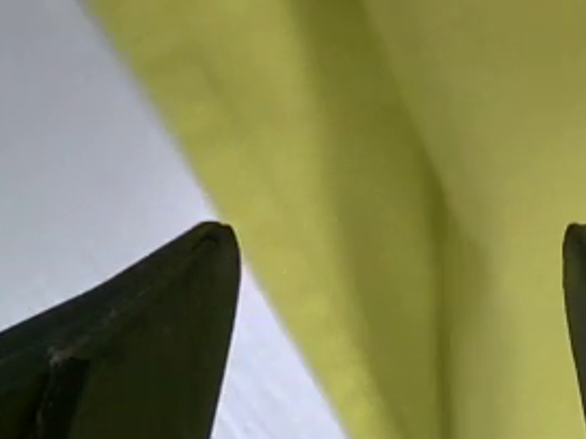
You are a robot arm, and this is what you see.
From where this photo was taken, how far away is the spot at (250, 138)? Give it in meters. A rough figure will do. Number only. 0.22
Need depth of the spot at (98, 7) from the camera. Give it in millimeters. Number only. 199
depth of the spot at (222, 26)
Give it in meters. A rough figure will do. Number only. 0.21
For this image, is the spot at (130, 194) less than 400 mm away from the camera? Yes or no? Yes.
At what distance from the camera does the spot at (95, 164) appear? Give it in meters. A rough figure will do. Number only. 0.21
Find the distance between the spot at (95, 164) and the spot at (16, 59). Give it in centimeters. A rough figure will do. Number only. 3
